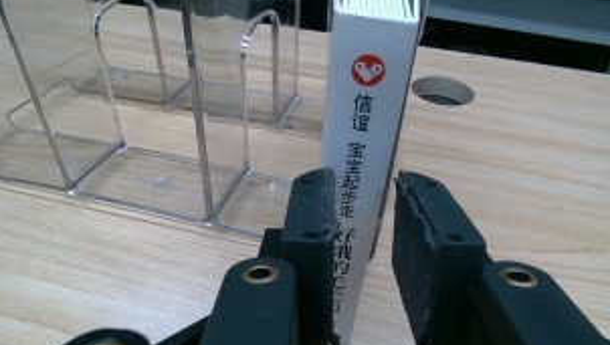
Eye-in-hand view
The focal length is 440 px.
direct distance the book at (370,103)–the holder at (104,103): 201mm.
closest to lens, the holder at (104,103) or point (122,245): Point (122,245).
the book at (370,103) depth: 89mm.
point (505,7) distance to camera: 1572mm.
point (505,7) to point (507,35) straight line: 243mm.
depth at point (570,150): 284mm.
sensor-to-point (507,35) distance: 1786mm.
distance from camera to point (227,17): 191mm.
